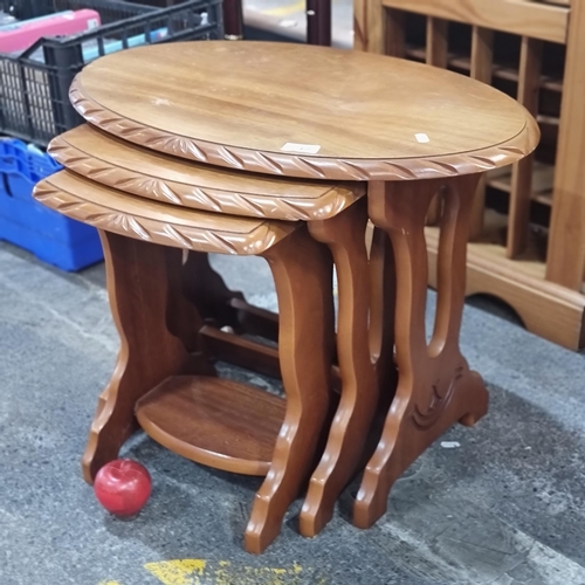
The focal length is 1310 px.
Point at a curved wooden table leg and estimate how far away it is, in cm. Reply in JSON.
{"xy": [424, 364], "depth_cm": 171.4}
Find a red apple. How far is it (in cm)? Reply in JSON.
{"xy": [123, 487], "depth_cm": 166.3}
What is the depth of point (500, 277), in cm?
214.2
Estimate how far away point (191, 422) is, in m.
1.763
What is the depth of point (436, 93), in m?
1.645
